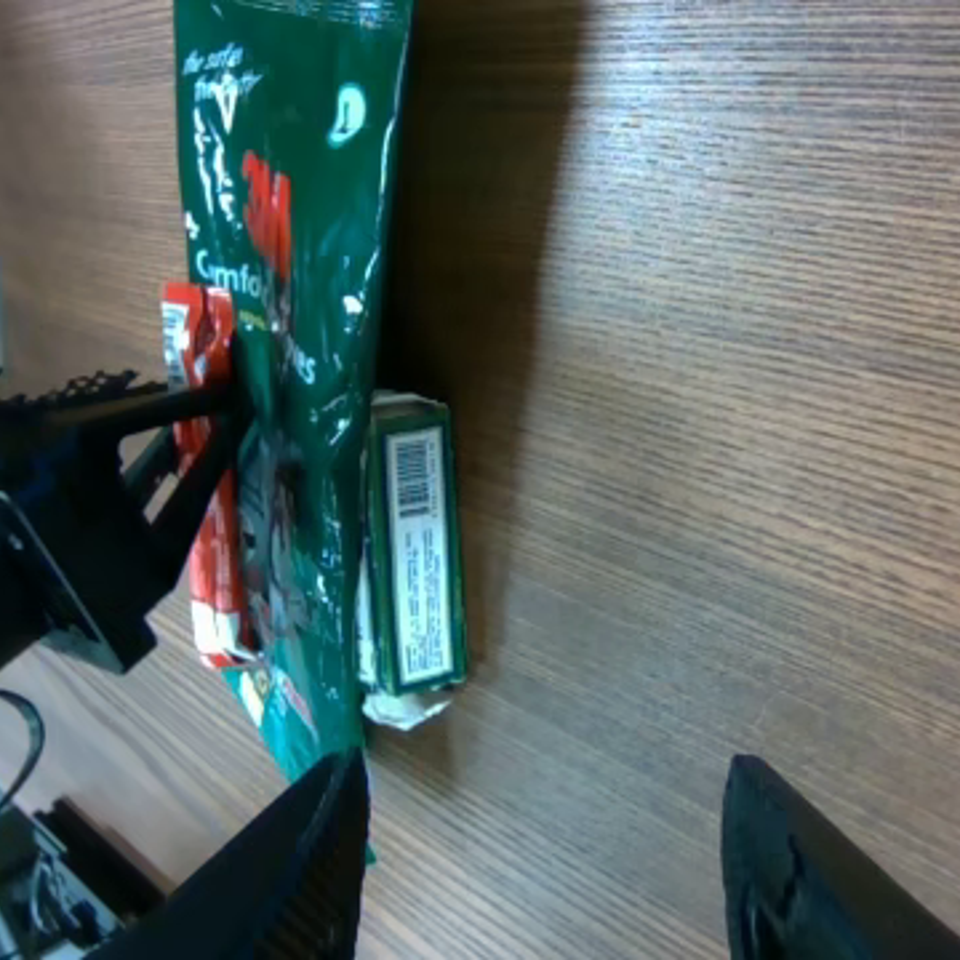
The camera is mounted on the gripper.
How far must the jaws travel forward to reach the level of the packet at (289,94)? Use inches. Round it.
Approx. 7 inches.
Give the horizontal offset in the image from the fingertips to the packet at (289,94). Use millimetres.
About 68 millimetres left.
